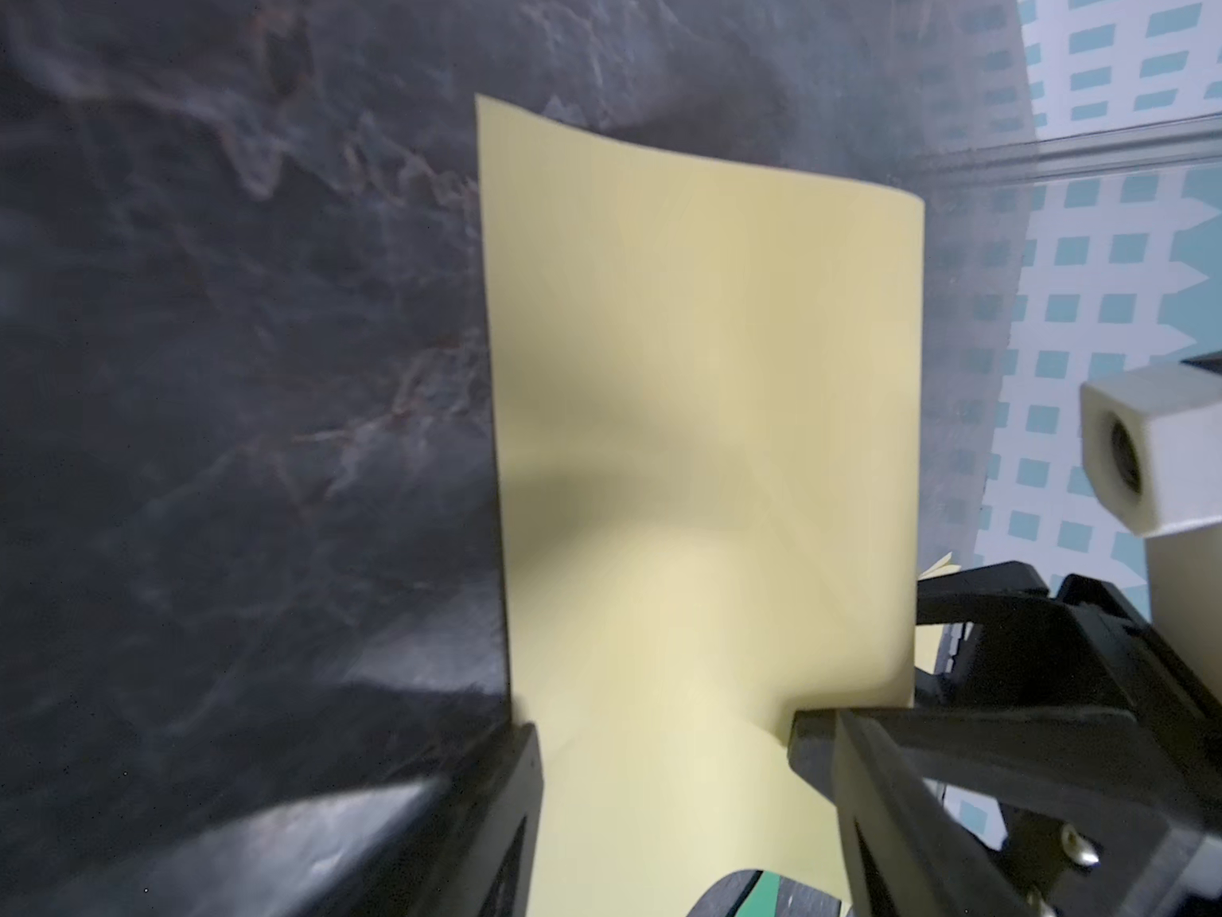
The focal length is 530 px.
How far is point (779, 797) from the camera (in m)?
0.160
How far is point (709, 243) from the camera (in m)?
0.107
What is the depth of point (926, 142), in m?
0.235
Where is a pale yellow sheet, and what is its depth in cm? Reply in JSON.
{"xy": [707, 295], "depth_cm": 10.9}
